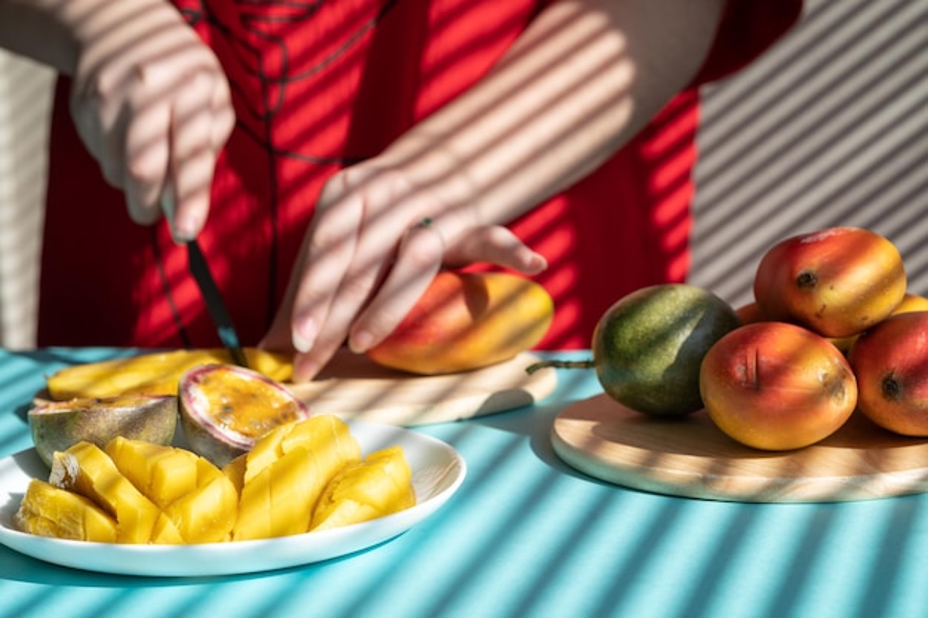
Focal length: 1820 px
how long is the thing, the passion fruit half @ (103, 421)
2.3 inches
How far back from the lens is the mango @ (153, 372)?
35.4 inches
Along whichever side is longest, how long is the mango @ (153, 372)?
4.7 inches
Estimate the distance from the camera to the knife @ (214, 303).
36.9 inches
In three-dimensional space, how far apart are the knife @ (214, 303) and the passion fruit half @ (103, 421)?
8.5 inches
